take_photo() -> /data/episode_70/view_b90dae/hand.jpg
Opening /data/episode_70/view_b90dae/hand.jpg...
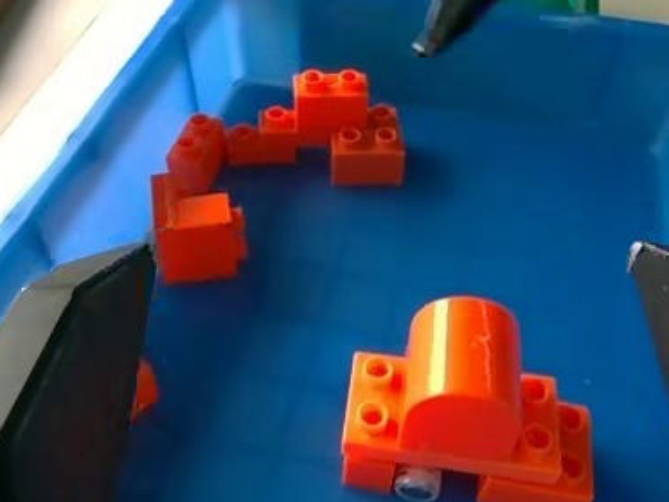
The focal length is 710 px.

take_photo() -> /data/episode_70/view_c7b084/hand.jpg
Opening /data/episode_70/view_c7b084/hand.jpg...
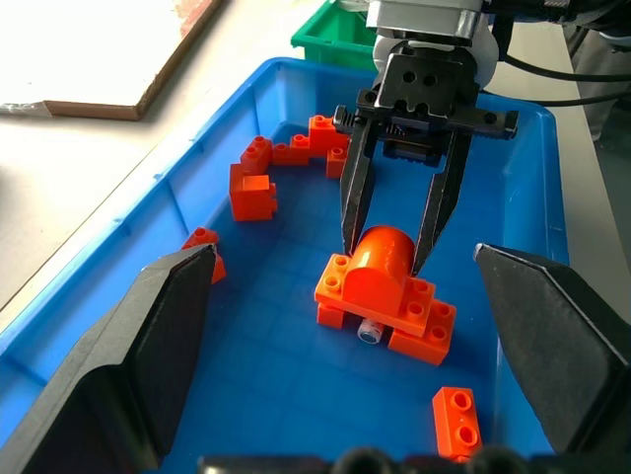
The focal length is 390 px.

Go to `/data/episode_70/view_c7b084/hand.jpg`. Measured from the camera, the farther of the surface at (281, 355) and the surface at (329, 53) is the surface at (329, 53).
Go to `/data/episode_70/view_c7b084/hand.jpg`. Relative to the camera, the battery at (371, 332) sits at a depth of 8 in.
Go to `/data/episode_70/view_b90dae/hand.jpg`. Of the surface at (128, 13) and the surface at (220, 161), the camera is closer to the surface at (220, 161).
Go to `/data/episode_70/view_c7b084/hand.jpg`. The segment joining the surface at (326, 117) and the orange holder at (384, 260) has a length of 8 in.
